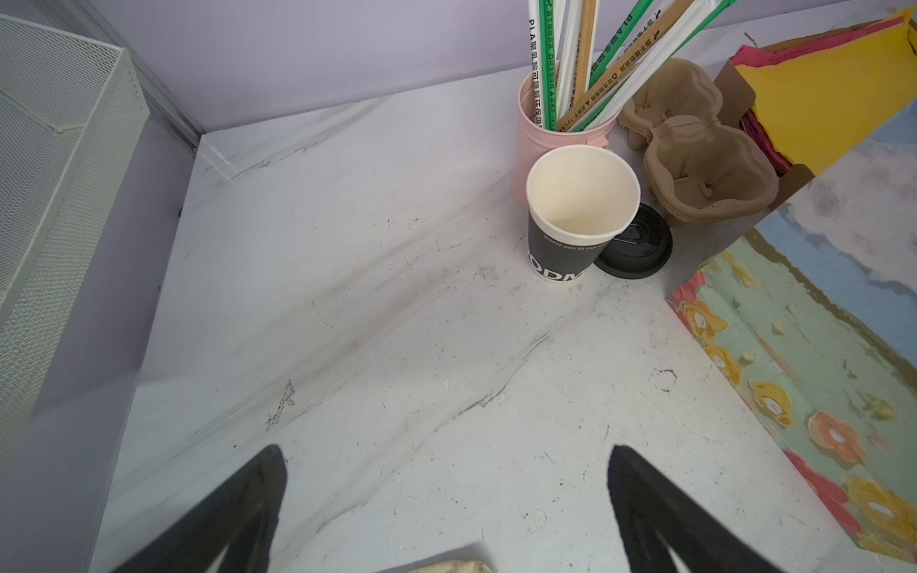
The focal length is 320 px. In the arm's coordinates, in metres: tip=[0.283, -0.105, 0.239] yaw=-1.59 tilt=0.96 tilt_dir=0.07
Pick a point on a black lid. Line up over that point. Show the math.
Black lid: pixel (635, 255)
Going straight down, the gripper lands at: (478, 465)
Offset right in the image: about 0.172 m
Offset up in the image: about 0.177 m
Image right, in the arm's axes = (cos(yaw), sin(yaw)) = (cos(-1.59), sin(-1.59)) = (-0.019, -1.000)
Image up, in the arm's axes = (-sin(yaw), cos(yaw)) = (1.000, -0.019)
Move = offset right * image right + offset up * image up = 0.172 * (-0.019, -1.000) + 0.177 * (1.000, -0.019) = (0.174, -0.175) m
New position = tip + move = (0.283, -0.105) + (0.174, -0.175) = (0.457, -0.280) m
Length of the move = sqrt(0.174^2 + (-0.175)^2) = 0.247 m
Lined up to begin with (within 0.02 m)? 0.247 >= 0.02, so no
